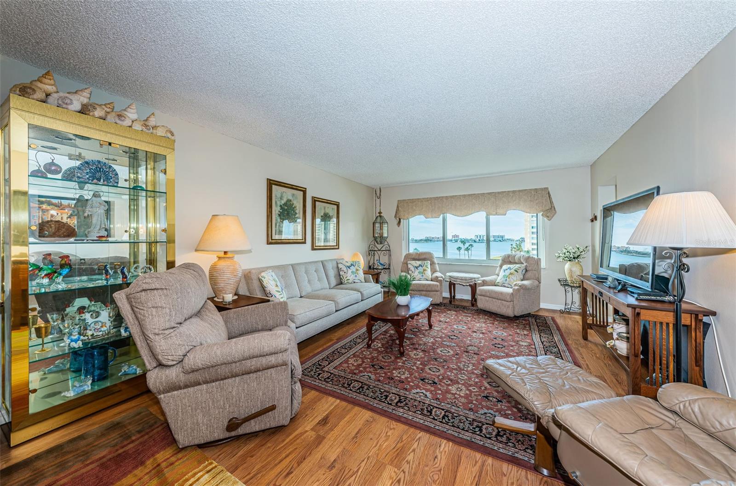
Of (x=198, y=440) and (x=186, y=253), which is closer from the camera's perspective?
(x=198, y=440)

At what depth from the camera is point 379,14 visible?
4.66 feet

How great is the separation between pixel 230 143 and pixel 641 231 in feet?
12.7

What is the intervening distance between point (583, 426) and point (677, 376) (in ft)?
4.11

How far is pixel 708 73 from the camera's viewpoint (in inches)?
68.2

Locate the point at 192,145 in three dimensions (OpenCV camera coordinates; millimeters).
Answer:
(-1853, -1030, 2855)

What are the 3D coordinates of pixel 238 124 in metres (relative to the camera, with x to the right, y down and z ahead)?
(-1.38, -1.25, 2.85)

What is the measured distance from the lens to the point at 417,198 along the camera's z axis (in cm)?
577

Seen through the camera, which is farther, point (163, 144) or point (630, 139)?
point (630, 139)

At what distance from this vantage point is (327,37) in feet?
5.23

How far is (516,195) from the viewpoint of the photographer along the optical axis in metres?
4.83

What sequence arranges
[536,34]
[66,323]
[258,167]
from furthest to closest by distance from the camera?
[258,167]
[66,323]
[536,34]

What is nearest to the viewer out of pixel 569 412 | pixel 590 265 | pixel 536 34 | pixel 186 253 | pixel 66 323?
pixel 569 412

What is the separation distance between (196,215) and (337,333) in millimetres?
2131

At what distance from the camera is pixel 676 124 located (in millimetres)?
2076

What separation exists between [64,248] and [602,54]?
12.6 ft

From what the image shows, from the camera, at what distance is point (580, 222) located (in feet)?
14.5

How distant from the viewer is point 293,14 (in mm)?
1428

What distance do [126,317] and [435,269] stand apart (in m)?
4.56

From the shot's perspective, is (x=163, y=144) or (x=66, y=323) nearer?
(x=66, y=323)

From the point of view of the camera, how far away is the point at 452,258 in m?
5.64

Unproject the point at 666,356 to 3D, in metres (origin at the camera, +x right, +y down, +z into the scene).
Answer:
(2.17, 0.83, 1.96)

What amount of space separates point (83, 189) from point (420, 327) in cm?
359
